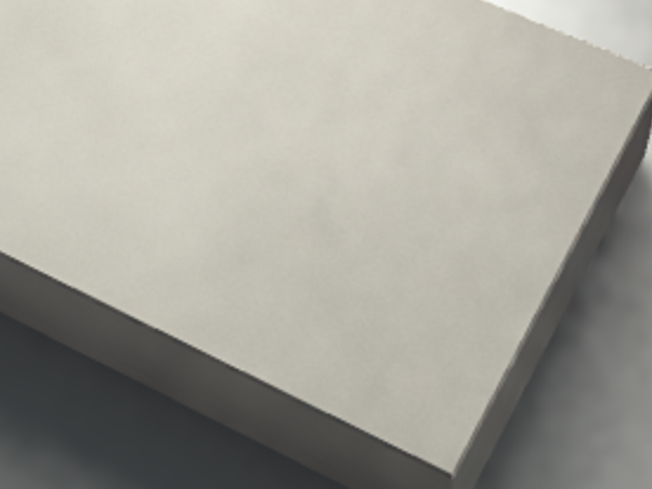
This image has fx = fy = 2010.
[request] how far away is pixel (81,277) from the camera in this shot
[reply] 0.461 meters.
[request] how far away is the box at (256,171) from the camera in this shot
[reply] 0.472 meters.
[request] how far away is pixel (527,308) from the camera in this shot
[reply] 0.456 meters.
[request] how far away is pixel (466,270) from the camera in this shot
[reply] 0.460 meters.
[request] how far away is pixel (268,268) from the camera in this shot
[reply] 0.461 meters.
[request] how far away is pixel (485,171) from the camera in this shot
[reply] 0.471 meters.
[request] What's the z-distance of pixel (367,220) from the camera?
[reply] 0.466 meters.
